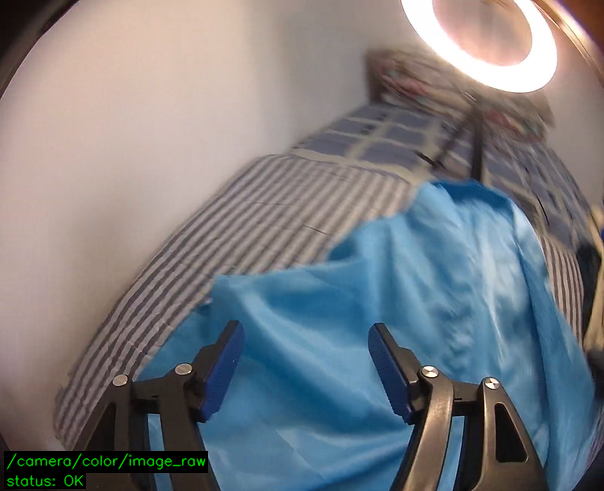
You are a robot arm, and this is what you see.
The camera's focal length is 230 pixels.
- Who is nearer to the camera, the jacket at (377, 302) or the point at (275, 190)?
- the jacket at (377, 302)
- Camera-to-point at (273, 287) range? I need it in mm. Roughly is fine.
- 220 mm
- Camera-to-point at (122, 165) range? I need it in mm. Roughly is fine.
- 249 mm
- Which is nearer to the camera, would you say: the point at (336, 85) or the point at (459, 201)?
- the point at (459, 201)
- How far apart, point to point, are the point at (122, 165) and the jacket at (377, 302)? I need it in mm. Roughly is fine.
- 392 mm
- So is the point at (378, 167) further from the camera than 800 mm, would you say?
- no
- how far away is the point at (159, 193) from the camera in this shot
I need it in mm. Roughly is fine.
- 325 mm
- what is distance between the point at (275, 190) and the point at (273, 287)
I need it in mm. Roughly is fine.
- 228 mm
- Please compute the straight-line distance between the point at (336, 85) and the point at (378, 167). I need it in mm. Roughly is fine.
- 417 mm
